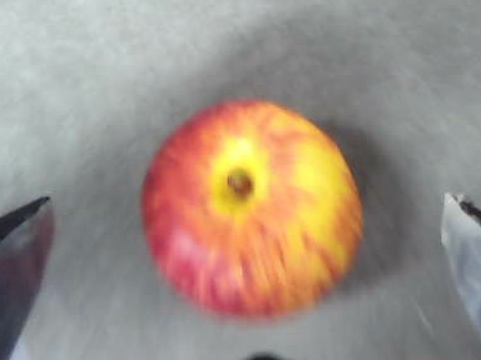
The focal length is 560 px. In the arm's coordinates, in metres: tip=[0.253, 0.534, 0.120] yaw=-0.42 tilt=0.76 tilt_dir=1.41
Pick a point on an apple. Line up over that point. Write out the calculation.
Apple: at (252, 208)
Spot straight below the gripper: (286, 235)
Error right in the picture ~ -0.010 m
Error up in the picture ~ 0.008 m
Picture right, in the arm's axes = (cos(yaw), sin(yaw)) = (cos(-0.42), sin(-0.42)) = (0.913, -0.408)
Picture up, in the arm's axes = (-sin(yaw), cos(yaw)) = (0.408, 0.913)
Move = error right * picture right + error up * picture up = -0.010 * (0.913, -0.408) + 0.008 * (0.408, 0.913) = (-0.006, 0.011) m
Goal = tip + move = (0.253, 0.534) + (-0.006, 0.011) = (0.247, 0.545) m
Distance to move = sqrt((-0.006)**2 + 0.011**2) = 0.013 m
Lined up before moving (within 0.02 m)? 0.013 < 0.02, so yes
